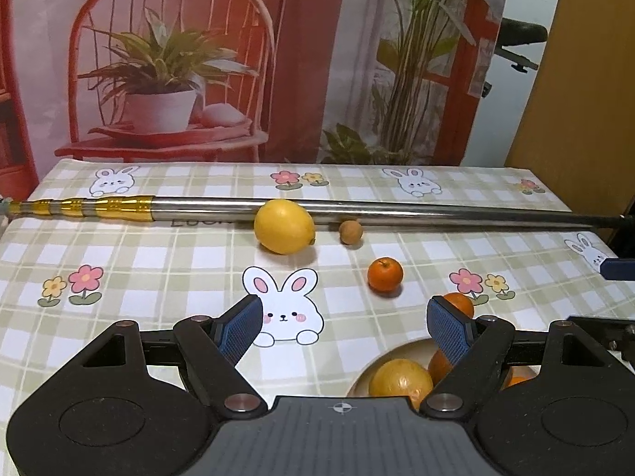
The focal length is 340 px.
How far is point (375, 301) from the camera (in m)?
0.322
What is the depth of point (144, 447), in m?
0.040
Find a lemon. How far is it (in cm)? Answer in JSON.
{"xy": [282, 225], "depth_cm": 32.7}
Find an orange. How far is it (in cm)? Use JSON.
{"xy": [384, 272], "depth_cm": 32.2}
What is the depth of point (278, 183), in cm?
46.7
